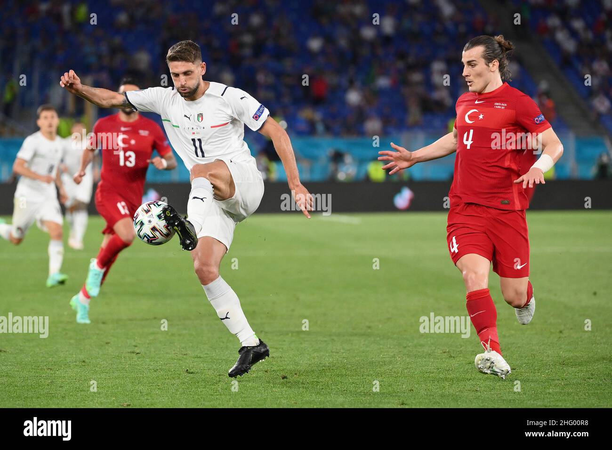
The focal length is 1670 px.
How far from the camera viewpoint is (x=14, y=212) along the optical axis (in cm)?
2297

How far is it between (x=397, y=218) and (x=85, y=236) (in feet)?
35.3

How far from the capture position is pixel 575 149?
50.8m

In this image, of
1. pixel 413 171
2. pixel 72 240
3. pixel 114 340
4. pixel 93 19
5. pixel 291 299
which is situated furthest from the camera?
pixel 413 171

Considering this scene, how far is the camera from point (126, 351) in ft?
44.4

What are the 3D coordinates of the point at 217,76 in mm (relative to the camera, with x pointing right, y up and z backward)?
(-3066, 5176, -58031)

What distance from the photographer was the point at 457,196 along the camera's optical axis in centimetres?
1198

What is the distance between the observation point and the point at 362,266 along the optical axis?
25844mm

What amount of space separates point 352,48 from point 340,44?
56cm

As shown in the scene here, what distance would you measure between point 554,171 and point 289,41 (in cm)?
1461

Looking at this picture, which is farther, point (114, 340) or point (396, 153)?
point (114, 340)

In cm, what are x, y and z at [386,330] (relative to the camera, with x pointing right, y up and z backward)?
(76, -99, -1565)

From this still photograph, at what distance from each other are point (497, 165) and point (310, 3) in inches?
2147

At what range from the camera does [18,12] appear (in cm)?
5775

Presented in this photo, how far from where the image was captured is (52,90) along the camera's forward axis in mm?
50937

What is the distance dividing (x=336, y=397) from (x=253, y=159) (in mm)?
2777

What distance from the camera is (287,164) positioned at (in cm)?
1136

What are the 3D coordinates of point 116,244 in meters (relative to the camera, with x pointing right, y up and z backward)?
(-1.94, -0.19, -17.08)

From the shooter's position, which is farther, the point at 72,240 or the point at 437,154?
the point at 72,240

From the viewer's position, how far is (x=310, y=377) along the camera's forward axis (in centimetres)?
1162

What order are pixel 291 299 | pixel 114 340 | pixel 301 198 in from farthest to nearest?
1. pixel 291 299
2. pixel 114 340
3. pixel 301 198

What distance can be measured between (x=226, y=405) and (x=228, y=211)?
2.48 metres

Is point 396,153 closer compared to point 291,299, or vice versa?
point 396,153
